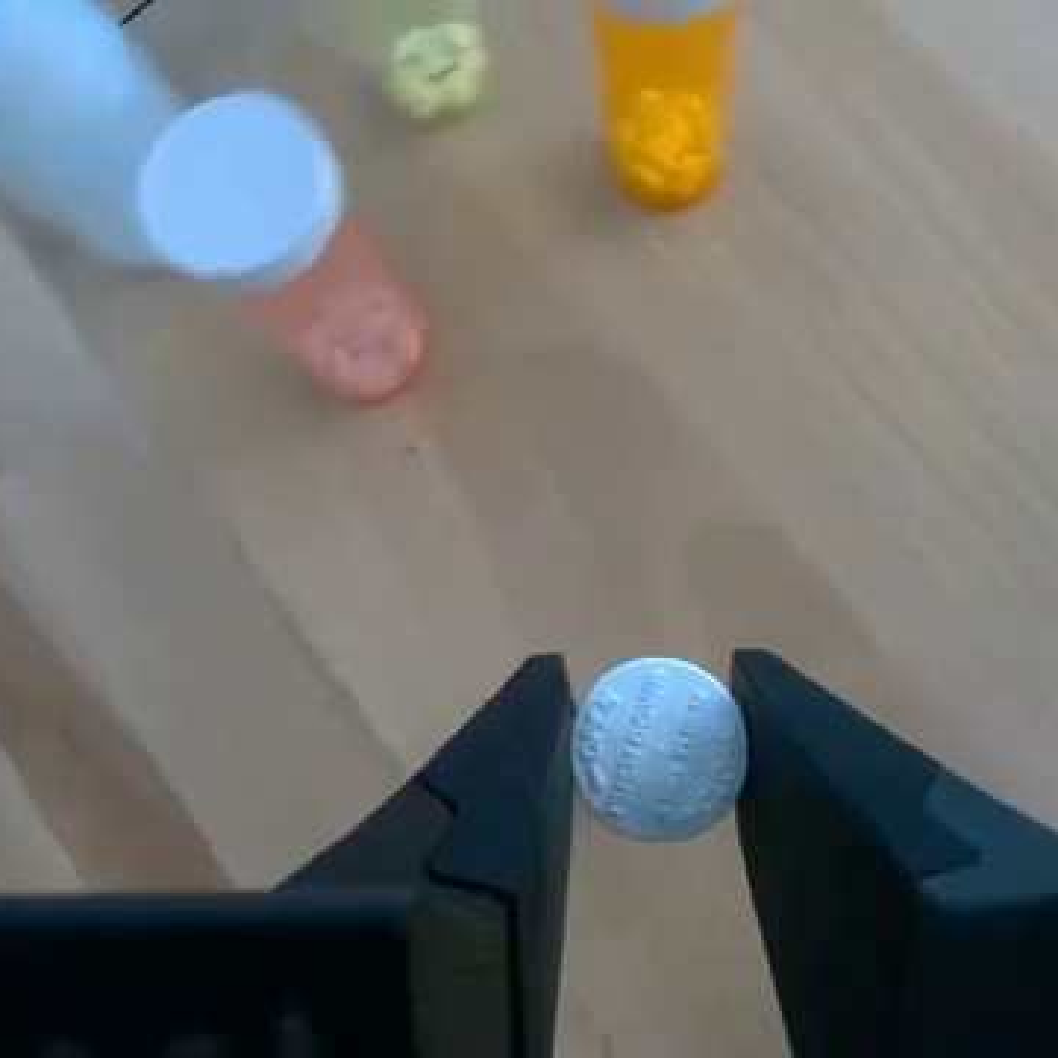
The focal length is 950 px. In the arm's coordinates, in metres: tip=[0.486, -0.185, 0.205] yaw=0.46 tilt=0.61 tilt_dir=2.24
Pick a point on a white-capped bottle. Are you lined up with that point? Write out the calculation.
White-capped bottle: at (22, 77)
Going straight down, the gripper lands at: (656, 692)
Gap right in the picture ≈ -0.094 m
Gap up in the picture ≈ 0.094 m
Picture right, in the arm's axes = (cos(yaw), sin(yaw)) = (cos(0.46), sin(0.46)) = (0.896, 0.444)
Picture up, in the arm's axes = (-sin(yaw), cos(yaw)) = (-0.444, 0.896)
Move = gap right × picture right + gap up × picture up = -0.094 × (0.896, 0.444) + 0.094 × (-0.444, 0.896) = (-0.126, 0.042) m
New position = tip + move = (0.486, -0.185) + (-0.126, 0.042) = (0.360, -0.143) m
Length of the move = √((-0.126)² + 0.042²) = 0.133 m
Lined up (within 0.02 m)? 0.133 ≥ 0.02, so no
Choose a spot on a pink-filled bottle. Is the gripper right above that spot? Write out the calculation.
Pink-filled bottle: at (242, 174)
Going straight down, the gripper lands at: (656, 692)
Gap right in the picture ≈ -0.053 m
Gap up in the picture ≈ 0.067 m
Picture right, in the arm's axes = (cos(yaw), sin(yaw)) = (cos(0.46), sin(0.46)) = (0.896, 0.444)
Picture up, in the arm's axes = (-sin(yaw), cos(yaw)) = (-0.444, 0.896)
Move = gap right × picture right + gap up × picture up = -0.053 × (0.896, 0.444) + 0.067 × (-0.444, 0.896) = (-0.077, 0.037) m
New position = tip + move = (0.486, -0.185) + (-0.077, 0.037) = (0.409, -0.148) m
Length of the move = √((-0.077)² + 0.037²) = 0.085 m
Lined up (within 0.02 m)? 0.085 ≥ 0.02, so no
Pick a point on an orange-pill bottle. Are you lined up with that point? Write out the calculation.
Orange-pill bottle: at (668, 48)
Going straight down, the gripper lands at: (656, 692)
Gap right in the picture ≈ 0.003 m
Gap up in the picture ≈ 0.093 m
Picture right, in the arm's axes = (cos(yaw), sin(yaw)) = (cos(0.46), sin(0.46)) = (0.896, 0.444)
Picture up, in the arm's axes = (-sin(yaw), cos(yaw)) = (-0.444, 0.896)
Move = gap right × picture right + gap up × picture up = 0.003 × (0.896, 0.444) + 0.093 × (-0.444, 0.896) = (-0.039, 0.085) m
New position = tip + move = (0.486, -0.185) + (-0.039, 0.085) = (0.447, -0.100) m
Length of the move = √((-0.039)² + 0.085²) = 0.094 m
Lined up (within 0.02 m)? 0.094 ≥ 0.02, so no
